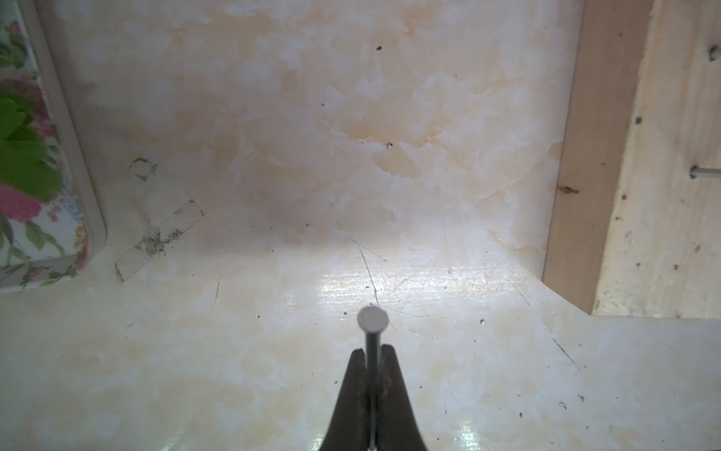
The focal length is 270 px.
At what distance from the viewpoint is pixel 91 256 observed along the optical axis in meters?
0.150

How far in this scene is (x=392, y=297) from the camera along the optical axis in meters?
0.172

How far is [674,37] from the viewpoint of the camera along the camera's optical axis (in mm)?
107

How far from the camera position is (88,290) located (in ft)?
0.554

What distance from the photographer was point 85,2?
0.445ft

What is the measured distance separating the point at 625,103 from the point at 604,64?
0.084ft

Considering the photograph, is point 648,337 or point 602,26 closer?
point 602,26

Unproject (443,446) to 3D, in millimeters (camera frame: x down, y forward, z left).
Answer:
(150, 197, -60)

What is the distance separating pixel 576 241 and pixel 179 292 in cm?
23.5

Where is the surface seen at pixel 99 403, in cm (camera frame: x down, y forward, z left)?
(11.0, 18.5, 17.3)

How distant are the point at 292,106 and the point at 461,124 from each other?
3.83 inches

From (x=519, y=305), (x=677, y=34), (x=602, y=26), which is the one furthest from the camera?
(x=519, y=305)

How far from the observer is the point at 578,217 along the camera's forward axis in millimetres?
142

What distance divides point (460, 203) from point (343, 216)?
72 mm

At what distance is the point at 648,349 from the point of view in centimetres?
18.3

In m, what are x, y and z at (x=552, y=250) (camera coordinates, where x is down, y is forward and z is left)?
(0.014, 0.161, -0.119)

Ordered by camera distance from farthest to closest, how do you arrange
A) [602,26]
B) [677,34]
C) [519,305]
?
[519,305]
[602,26]
[677,34]

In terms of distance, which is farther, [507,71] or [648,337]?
[648,337]

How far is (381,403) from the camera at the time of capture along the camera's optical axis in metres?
0.069

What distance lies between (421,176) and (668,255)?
0.417 ft

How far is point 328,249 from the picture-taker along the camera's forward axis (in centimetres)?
16.5

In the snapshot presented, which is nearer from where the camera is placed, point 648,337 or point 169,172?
point 169,172

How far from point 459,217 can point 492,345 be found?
87 millimetres
